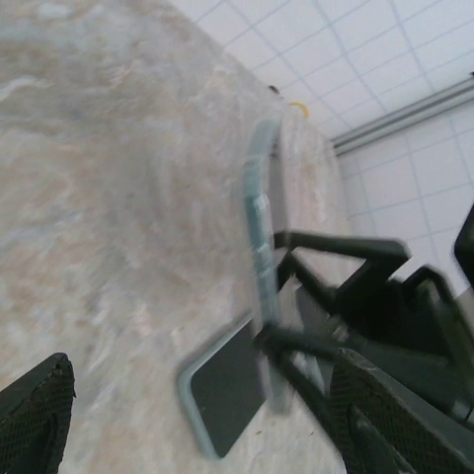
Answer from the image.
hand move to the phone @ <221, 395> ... Right 18 mm; down 183 mm; forward 149 mm.
